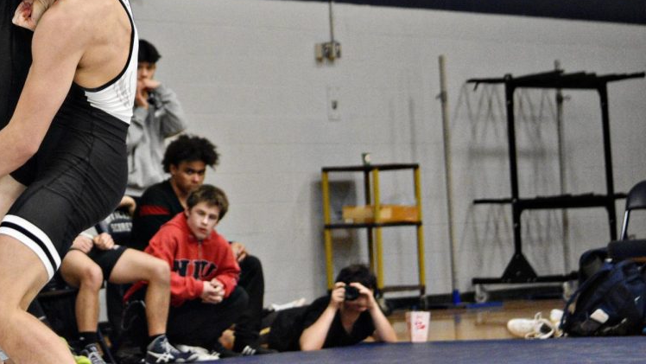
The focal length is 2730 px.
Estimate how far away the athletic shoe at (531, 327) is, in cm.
1429.3
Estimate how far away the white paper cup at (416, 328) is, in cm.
1397.3
